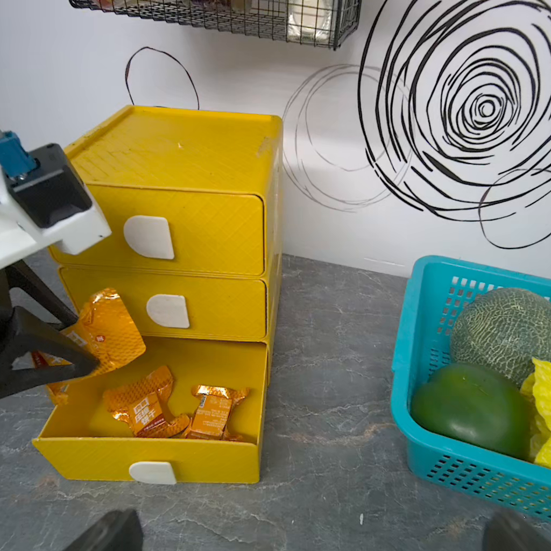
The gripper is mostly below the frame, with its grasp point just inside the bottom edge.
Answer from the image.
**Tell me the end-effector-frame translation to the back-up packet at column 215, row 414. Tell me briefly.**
Move 0.101m left, 0.158m down and 0.230m forward.

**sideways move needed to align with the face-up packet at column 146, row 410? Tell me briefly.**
Approximately 0.170m left.

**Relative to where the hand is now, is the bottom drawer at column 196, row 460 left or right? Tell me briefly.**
From what I can see, left.

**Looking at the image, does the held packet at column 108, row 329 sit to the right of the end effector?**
No

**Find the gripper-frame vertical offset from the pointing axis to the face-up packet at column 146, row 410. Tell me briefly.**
The gripper should go 0.152m down.

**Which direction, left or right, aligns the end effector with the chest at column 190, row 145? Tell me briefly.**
The chest at column 190, row 145? left.

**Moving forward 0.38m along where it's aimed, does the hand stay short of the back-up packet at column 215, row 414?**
No

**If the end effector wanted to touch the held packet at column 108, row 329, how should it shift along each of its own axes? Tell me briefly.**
It's 0.164m left, 0.046m down and 0.192m forward in the gripper's frame.

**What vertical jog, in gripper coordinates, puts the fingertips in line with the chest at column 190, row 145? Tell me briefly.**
Move the gripper 0.075m up.

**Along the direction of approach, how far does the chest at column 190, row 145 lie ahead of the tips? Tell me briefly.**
Around 0.321m to go.

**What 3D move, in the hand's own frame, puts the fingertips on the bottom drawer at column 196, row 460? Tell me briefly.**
Move the gripper 0.102m left, 0.155m down and 0.169m forward.

